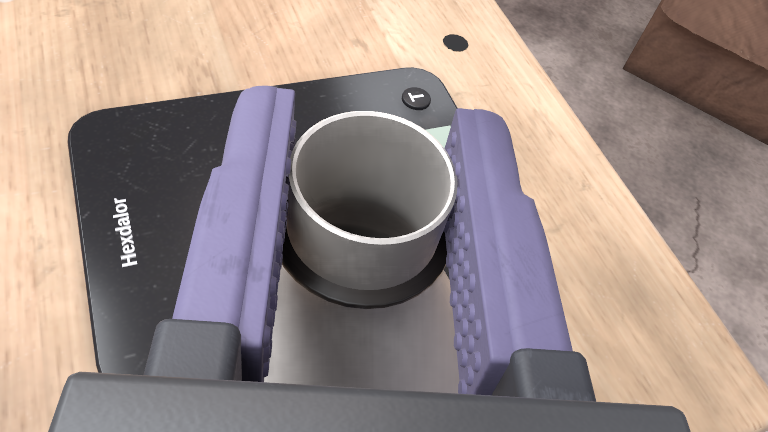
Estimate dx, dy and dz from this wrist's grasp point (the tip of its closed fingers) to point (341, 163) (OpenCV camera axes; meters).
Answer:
(-0.006, 0.006, 0.003)

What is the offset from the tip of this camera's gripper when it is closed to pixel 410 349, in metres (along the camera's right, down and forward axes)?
(0.008, 0.045, 0.008)

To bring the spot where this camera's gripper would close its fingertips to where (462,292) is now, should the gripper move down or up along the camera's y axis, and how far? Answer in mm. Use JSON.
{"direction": "down", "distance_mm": 29}

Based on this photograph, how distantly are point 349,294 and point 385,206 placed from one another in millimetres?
33

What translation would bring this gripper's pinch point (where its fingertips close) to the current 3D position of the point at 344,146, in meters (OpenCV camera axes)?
(-0.005, 0.003, -0.001)

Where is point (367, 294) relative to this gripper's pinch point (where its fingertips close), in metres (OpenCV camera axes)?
(0.000, 0.031, -0.011)

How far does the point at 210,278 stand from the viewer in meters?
0.09

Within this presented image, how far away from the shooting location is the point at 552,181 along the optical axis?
1.300 feet

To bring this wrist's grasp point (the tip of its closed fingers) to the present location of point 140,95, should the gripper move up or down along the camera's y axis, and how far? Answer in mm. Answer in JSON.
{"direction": "up", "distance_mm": 55}

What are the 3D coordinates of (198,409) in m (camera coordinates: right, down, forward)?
(-0.019, 0.020, 0.067)

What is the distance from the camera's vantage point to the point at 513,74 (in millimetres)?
451

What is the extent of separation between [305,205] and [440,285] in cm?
4.8

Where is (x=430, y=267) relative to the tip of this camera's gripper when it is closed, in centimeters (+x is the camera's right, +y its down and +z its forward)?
(1.1, 2.7, -0.6)

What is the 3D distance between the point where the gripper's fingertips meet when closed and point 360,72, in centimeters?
31.0

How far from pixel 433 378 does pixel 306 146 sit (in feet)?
0.20

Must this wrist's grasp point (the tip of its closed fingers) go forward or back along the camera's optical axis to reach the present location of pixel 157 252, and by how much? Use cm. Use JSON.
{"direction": "forward", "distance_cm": 17.7}

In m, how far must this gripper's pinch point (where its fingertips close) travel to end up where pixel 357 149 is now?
0.005

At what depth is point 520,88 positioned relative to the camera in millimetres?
444

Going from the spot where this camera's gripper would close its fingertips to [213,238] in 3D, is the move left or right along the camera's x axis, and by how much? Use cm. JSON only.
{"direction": "left", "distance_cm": 2.2}

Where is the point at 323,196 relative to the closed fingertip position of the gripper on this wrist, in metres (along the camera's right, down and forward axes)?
(-0.010, 0.013, 0.010)
